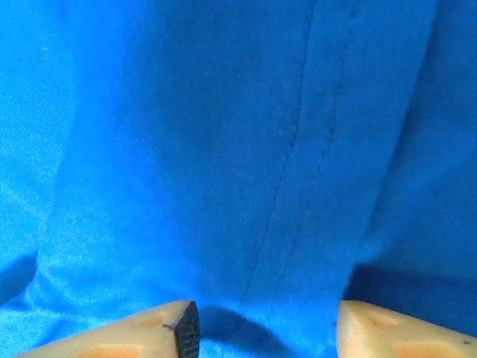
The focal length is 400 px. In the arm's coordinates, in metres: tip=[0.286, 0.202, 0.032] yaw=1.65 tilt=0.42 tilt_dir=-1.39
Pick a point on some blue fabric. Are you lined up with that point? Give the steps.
Blue fabric: at (220, 116)
Where the gripper would land: (278, 300)
Error right in the image ≈ -0.018 m
Error up in the image ≈ 0.045 m
Image right, in the arm's axes = (cos(yaw), sin(yaw)) = (cos(1.65), sin(1.65)) = (-0.079, 0.997)
Image up, in the arm's axes = (-sin(yaw), cos(yaw)) = (-0.997, -0.079)
Move = error right * image right + error up * image up = -0.018 * (-0.079, 0.997) + 0.045 * (-0.997, -0.079) = (-0.043, -0.022) m
Target = tip + move = (0.286, 0.202) + (-0.043, -0.022) = (0.243, 0.180) m
Distance to move = sqrt((-0.043)^2 + (-0.022)^2) = 0.048 m
Lined up (within 0.02 m)? 0.048 >= 0.02, so no
